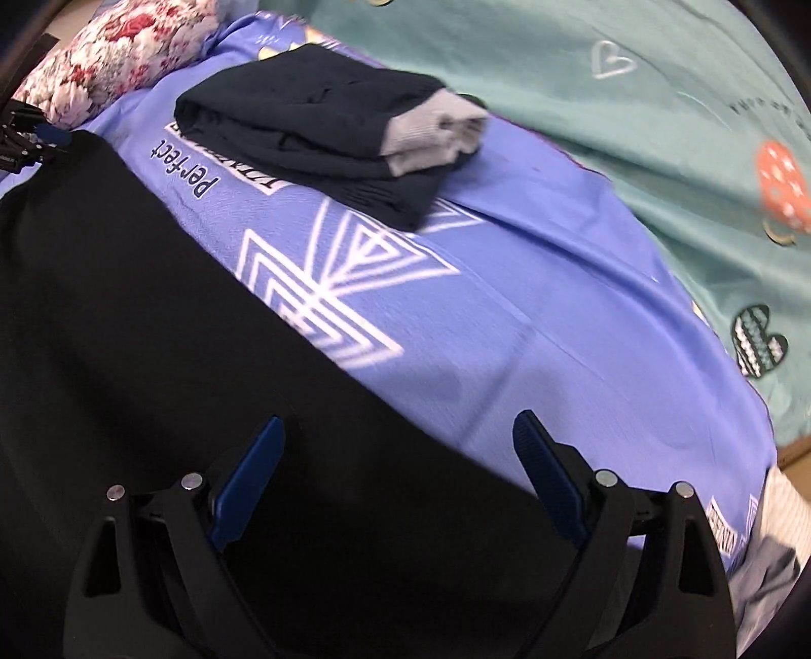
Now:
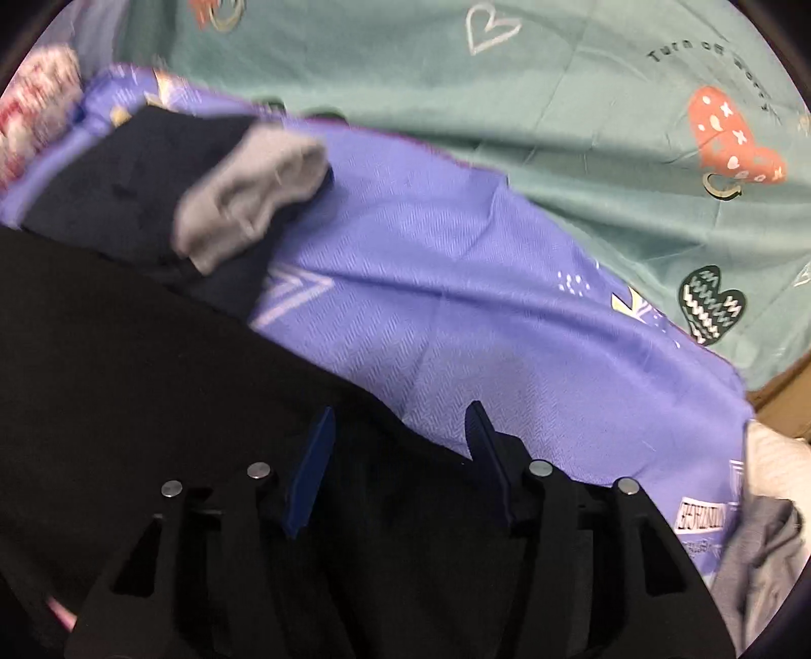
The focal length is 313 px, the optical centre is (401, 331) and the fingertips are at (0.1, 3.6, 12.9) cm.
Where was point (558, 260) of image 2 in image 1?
[643, 261]
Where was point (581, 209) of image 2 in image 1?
[665, 225]
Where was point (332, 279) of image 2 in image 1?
[483, 218]
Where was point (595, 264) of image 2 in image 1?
[670, 275]
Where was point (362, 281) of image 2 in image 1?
[505, 225]
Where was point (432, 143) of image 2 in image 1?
[554, 143]
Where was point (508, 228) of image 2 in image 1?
[610, 222]
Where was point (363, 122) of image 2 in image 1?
[500, 113]
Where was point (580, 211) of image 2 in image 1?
[664, 227]
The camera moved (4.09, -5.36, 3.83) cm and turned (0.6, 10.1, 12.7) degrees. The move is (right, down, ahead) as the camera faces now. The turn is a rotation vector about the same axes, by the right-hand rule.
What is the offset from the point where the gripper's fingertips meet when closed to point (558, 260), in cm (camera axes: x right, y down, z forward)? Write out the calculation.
Match in image 1: (643, 261)
Lens distortion: too large to triangulate
Depth ≈ 21.4 cm
Right of the camera ≈ 12.1 cm
Down from the camera ≈ -5.4 cm
From the fingertips = (right, down, depth) - fingertips = (12.1, -5.4, 21.4) - (0.1, 3.6, 12.9) = (12.0, -9.0, 8.5) cm
Would the fingertips close on that exact spot? no
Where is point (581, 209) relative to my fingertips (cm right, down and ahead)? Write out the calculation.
Match in image 1: (665, 225)
Lens distortion: too large to triangulate
Depth ≈ 24.2 cm
Right of the camera ≈ 16.9 cm
Down from the camera ≈ -11.5 cm
From the fingertips = (right, down, depth) - fingertips = (16.9, -11.5, 24.2) - (0.1, 3.6, 12.9) = (16.8, -15.1, 11.3) cm
Would the fingertips close on that exact spot? no
